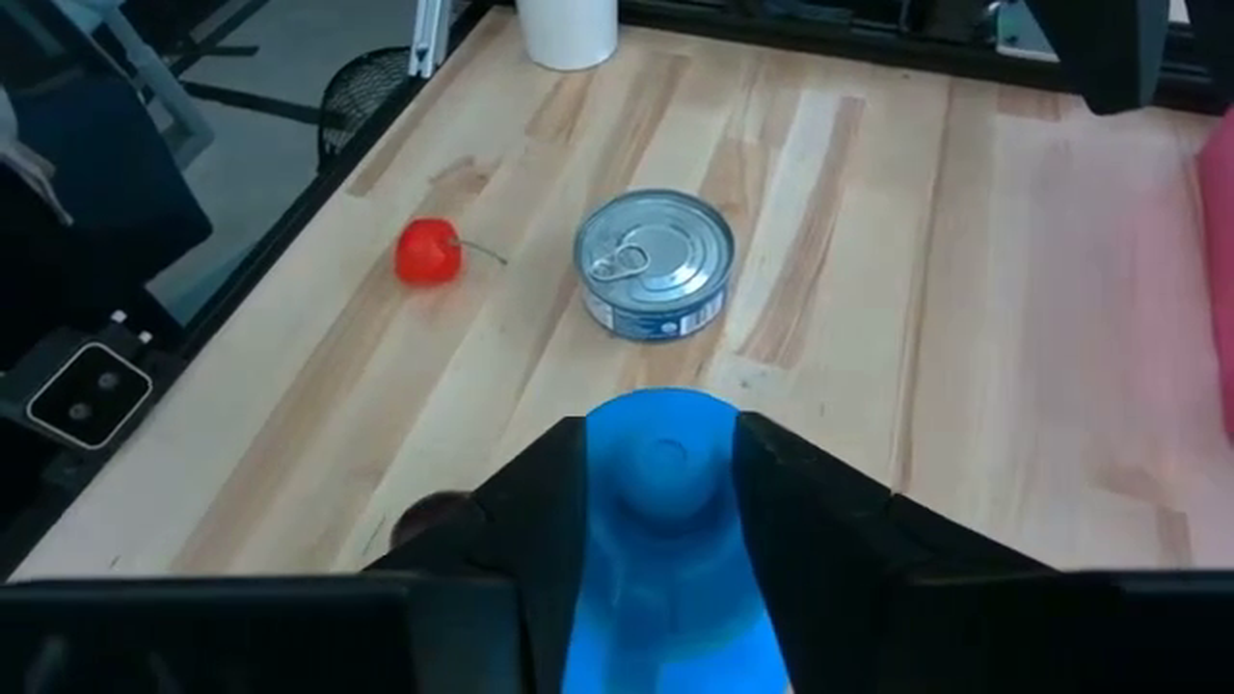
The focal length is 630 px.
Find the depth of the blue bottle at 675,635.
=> 10.0 centimetres.
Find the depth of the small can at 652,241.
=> 33.9 centimetres.
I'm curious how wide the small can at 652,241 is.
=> 8.1 centimetres.
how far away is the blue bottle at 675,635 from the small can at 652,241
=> 25.9 centimetres.
